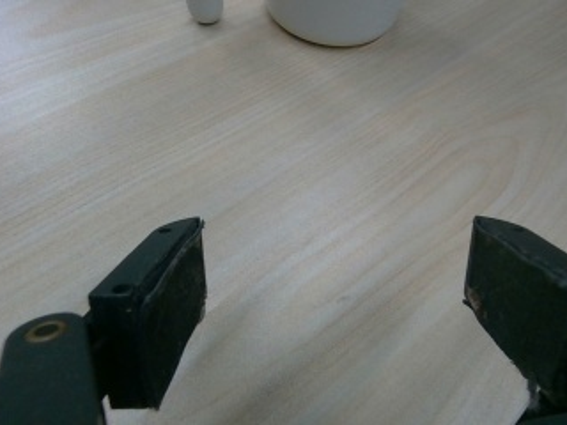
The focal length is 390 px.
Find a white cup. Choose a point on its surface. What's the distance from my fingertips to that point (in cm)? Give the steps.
Where the fingertips would meet: pixel (339, 238), depth ≈ 11.4 cm
White cup: pixel (333, 22), depth ≈ 17.9 cm
Ahead = object depth - fingertip depth = 17.9 - 11.4 = 6.5 cm
Right of the fingertips ≈ 0.3 cm
Down from the fingertips ≈ -9.7 cm
Distance = √(ahead² + right² + down²) = √(6.5² + 0.3² + (-9.7)²) = 11.7 cm
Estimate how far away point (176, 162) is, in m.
0.15
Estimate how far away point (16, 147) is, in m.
0.14
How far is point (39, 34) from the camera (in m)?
0.18
